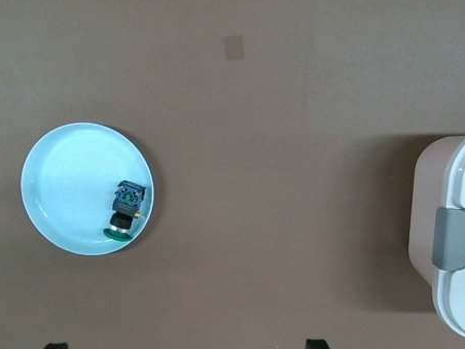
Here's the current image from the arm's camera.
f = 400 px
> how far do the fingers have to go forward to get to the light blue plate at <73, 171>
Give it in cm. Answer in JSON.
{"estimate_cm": 40.0}
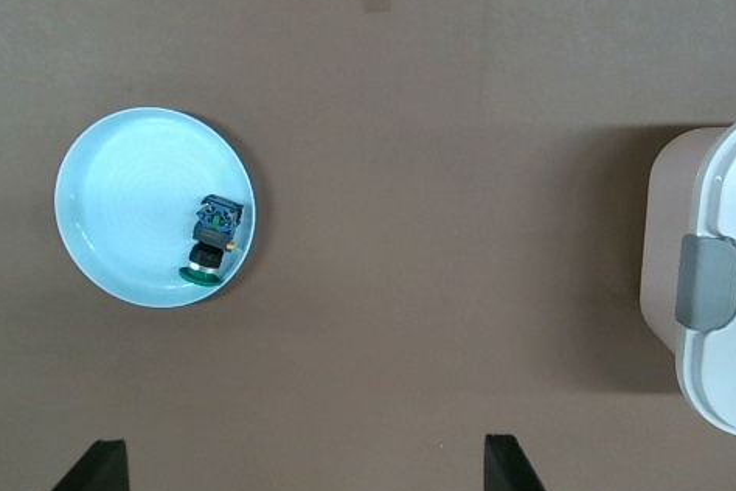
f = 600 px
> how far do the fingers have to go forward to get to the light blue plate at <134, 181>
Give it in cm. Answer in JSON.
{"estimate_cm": 40.0}
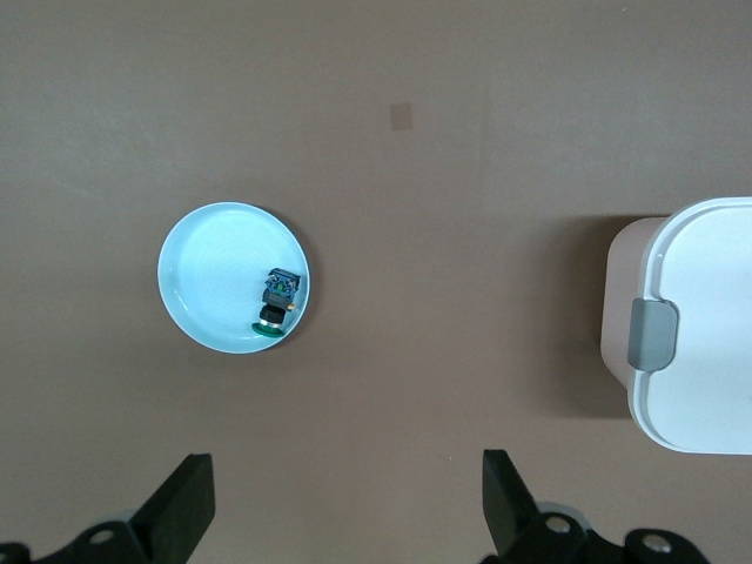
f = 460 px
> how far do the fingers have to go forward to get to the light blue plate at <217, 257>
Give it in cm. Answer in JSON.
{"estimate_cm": 40.0}
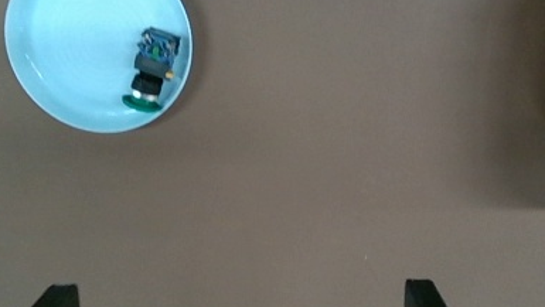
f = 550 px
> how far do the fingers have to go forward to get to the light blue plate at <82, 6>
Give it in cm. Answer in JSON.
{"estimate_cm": 38.7}
